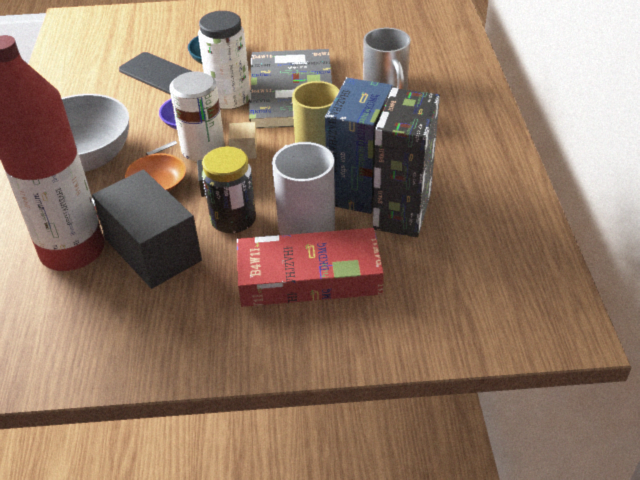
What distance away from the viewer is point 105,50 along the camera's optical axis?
1.44 metres

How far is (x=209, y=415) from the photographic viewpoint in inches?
77.15

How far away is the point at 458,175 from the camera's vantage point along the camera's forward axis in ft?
3.80

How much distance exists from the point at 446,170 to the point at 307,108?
229 mm

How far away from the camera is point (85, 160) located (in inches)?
44.53

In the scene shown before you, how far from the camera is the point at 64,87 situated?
53.24 inches

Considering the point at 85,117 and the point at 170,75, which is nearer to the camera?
the point at 85,117

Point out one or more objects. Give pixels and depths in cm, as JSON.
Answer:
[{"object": "jar", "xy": [225, 56], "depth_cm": 121.8}]

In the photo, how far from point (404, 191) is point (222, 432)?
3.617ft

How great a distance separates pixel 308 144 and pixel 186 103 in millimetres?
201

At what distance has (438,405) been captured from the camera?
1962mm

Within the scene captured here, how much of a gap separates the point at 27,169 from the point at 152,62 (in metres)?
0.52

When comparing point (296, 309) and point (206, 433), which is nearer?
point (296, 309)

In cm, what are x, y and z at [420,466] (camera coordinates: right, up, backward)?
(23.3, -52.4, -184.5)

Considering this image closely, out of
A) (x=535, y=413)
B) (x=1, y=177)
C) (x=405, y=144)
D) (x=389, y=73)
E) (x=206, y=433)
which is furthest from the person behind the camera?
(x=206, y=433)

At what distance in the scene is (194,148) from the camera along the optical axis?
1.17 m

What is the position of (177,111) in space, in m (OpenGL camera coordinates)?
(-0.203, 0.183, -1.138)

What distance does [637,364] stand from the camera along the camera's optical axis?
1.03m
